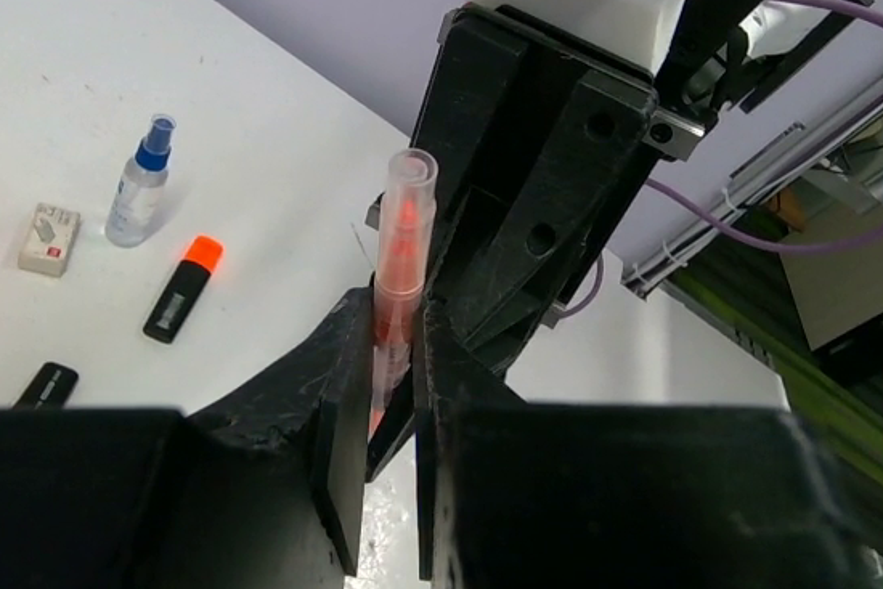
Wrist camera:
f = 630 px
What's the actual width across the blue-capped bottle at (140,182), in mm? around 32 mm
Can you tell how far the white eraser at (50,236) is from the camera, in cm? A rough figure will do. around 47 cm
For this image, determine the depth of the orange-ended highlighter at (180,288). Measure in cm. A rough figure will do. around 51 cm
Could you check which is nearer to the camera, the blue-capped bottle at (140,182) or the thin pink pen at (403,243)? the thin pink pen
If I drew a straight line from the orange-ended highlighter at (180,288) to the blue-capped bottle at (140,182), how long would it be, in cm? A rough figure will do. around 9 cm
